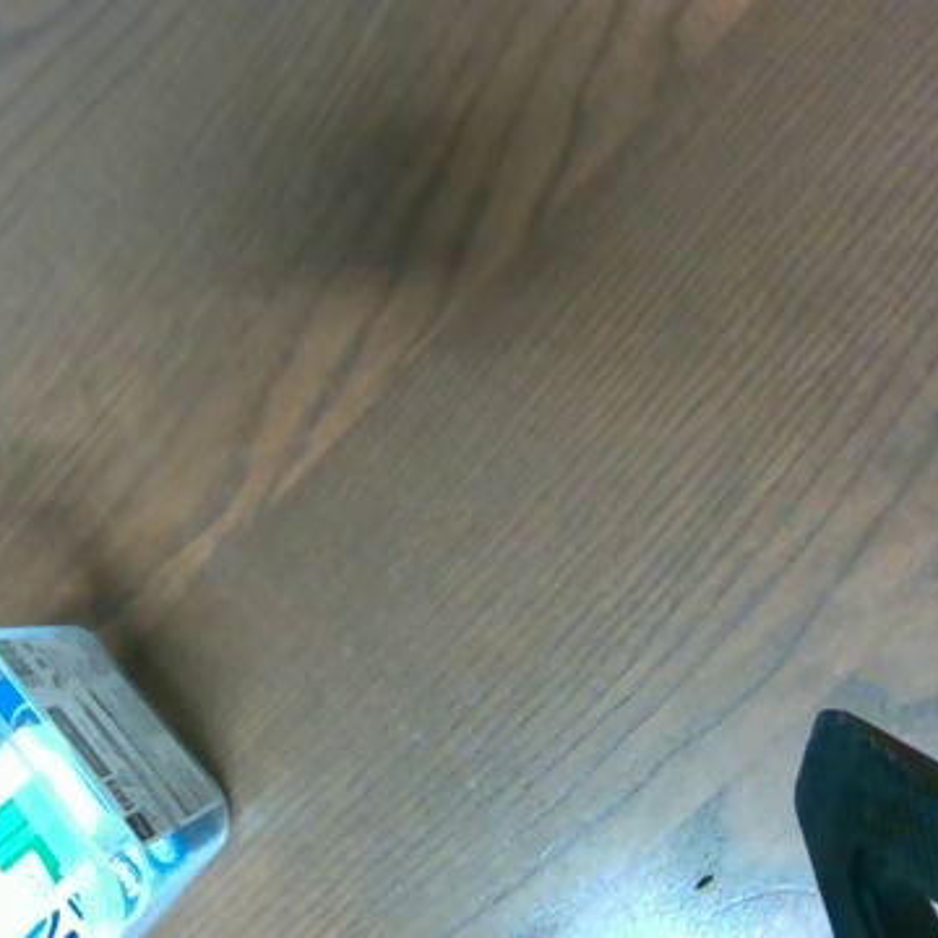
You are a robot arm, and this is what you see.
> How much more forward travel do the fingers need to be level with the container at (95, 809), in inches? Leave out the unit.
5.1
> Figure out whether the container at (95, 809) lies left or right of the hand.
left
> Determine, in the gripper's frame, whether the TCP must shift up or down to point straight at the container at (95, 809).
down
